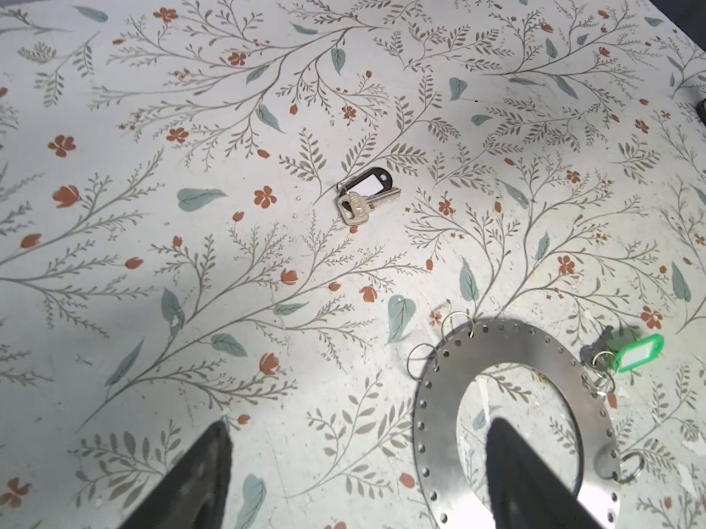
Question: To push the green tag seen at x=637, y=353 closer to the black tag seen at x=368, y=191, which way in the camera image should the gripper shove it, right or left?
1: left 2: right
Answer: 1

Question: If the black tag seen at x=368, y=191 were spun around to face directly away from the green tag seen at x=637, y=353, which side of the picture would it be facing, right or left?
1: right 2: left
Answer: 2

